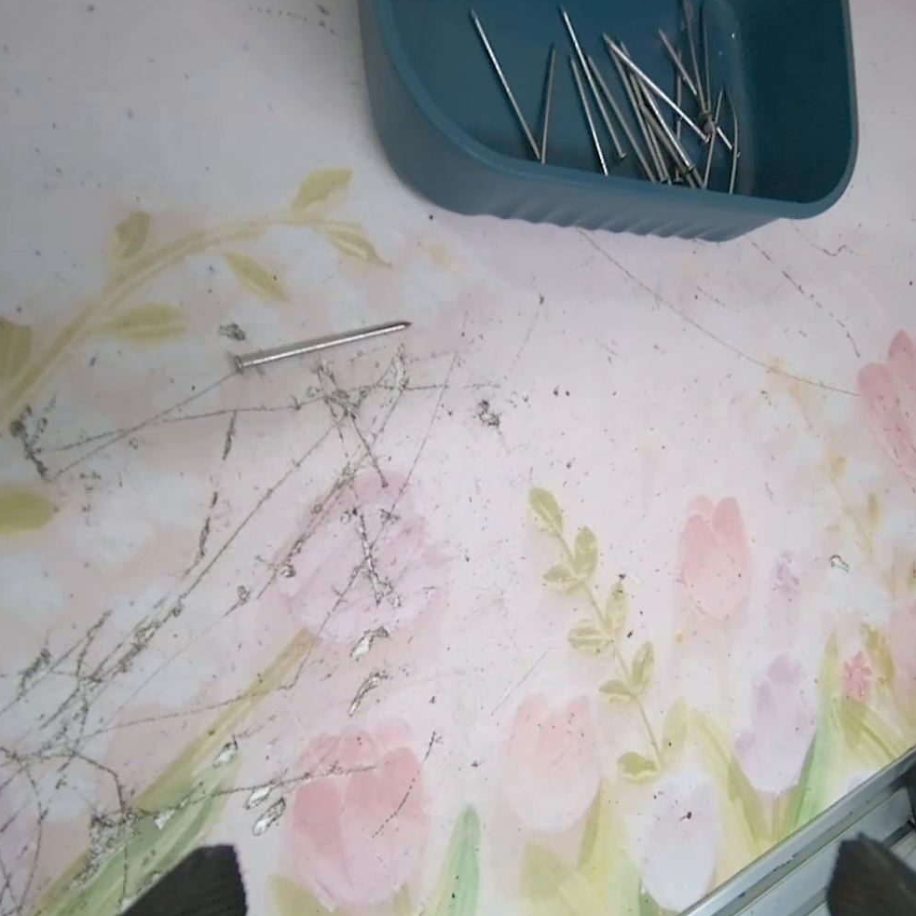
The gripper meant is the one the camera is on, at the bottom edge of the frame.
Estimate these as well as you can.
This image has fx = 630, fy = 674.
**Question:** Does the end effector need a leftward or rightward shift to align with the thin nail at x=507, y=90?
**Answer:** Left

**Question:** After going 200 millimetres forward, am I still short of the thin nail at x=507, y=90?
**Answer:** Yes

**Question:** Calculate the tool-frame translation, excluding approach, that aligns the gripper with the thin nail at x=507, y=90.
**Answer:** Left: 13 millimetres; up: 126 millimetres

